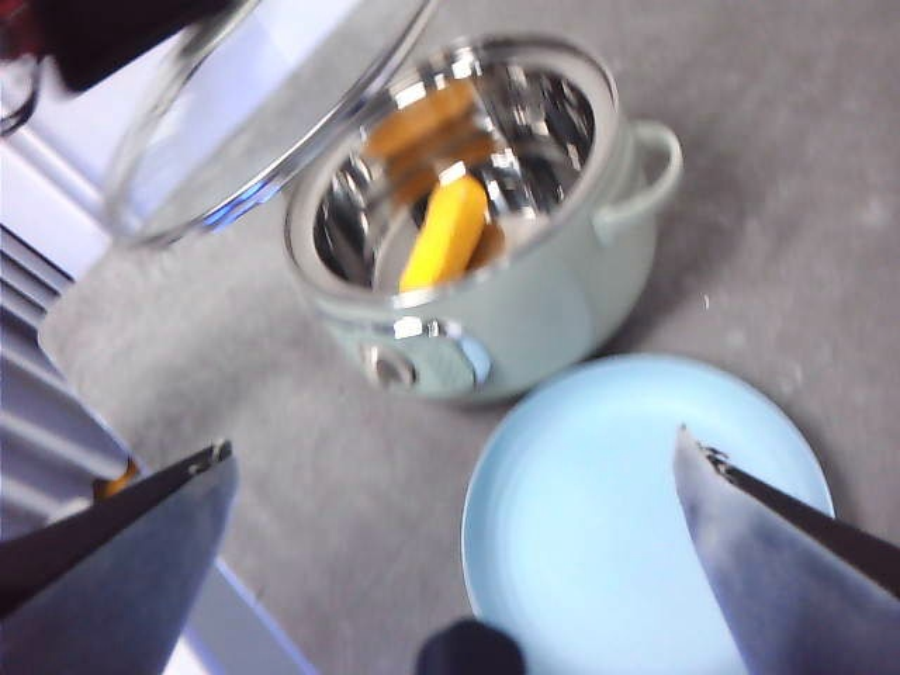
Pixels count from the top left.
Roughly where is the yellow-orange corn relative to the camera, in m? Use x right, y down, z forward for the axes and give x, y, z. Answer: (-0.013, -0.073, 0.451)
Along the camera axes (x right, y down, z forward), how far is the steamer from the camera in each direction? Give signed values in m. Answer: (0.060, -0.020, 0.371)
